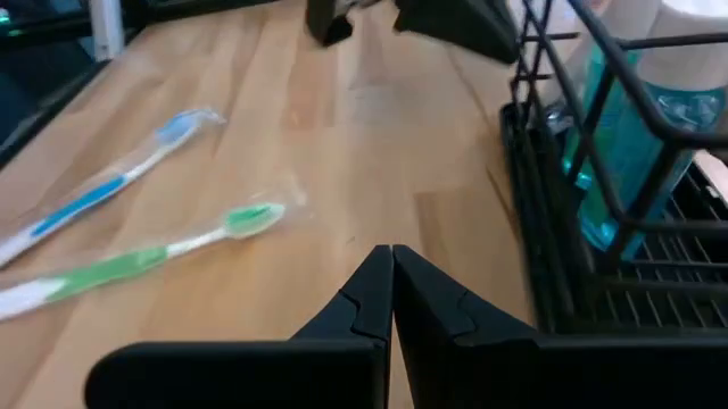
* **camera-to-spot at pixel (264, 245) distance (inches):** 7.7
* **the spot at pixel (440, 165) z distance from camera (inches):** 8.7
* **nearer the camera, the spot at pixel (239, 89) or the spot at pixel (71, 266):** spot at pixel (71, 266)
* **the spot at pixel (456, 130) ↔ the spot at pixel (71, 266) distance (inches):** 9.7
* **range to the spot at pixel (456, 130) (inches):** 9.6
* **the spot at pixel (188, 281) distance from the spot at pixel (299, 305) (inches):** 2.5
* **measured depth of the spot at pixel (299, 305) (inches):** 6.7
